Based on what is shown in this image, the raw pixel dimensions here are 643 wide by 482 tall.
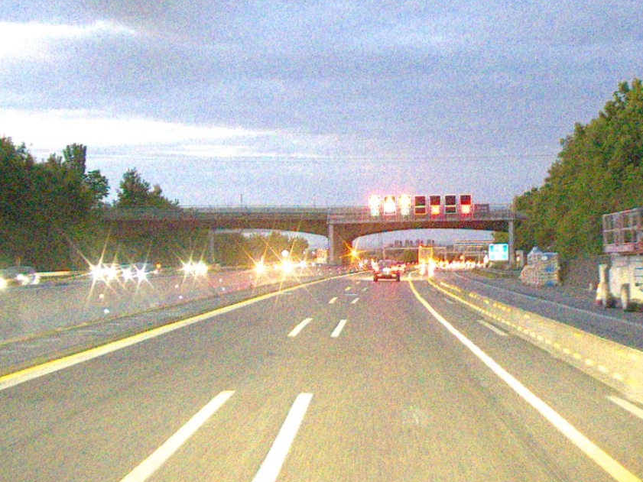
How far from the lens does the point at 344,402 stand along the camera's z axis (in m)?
13.3

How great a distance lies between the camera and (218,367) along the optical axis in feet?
57.6

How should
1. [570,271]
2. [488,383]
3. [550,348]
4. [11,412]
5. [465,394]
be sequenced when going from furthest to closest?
[570,271] > [550,348] > [488,383] > [465,394] > [11,412]

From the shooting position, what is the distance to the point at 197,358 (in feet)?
63.0

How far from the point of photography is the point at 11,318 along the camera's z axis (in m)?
21.3

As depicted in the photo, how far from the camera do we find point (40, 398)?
13618 millimetres

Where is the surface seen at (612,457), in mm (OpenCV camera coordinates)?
(2272, 1612, 9504)

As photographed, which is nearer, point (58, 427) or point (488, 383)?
point (58, 427)

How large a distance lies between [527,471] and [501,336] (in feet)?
52.2

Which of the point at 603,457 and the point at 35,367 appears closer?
the point at 603,457

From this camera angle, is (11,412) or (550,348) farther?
(550,348)

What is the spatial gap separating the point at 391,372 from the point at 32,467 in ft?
27.5

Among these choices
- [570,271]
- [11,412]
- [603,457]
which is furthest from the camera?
[570,271]

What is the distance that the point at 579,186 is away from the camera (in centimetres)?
7436

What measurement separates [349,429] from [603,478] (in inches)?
124

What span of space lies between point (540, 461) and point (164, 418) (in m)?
4.13

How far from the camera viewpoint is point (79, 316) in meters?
25.8

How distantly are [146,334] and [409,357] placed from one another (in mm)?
7444

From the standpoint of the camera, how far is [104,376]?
16214 mm

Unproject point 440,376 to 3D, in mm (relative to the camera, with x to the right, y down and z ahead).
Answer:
(1581, 1718, 16264)

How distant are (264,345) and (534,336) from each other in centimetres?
487

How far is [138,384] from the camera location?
596 inches

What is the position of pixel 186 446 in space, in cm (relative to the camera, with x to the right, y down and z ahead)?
(-109, 160, 1014)
